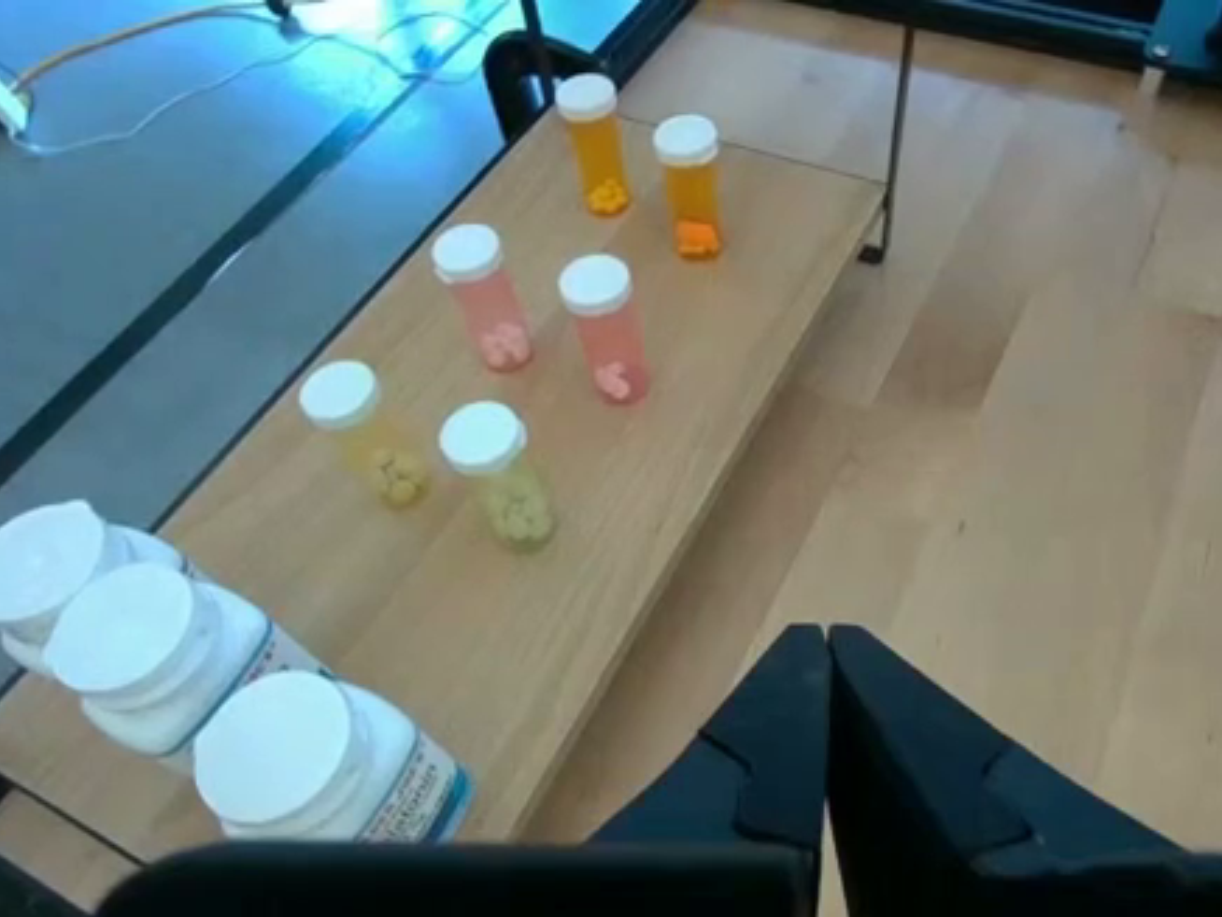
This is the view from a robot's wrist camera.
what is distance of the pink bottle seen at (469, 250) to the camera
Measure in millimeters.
357 mm
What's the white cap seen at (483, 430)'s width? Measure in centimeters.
2.9 cm
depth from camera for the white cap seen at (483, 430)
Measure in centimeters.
31.1 cm
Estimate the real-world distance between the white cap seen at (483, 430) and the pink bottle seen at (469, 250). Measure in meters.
0.090 m
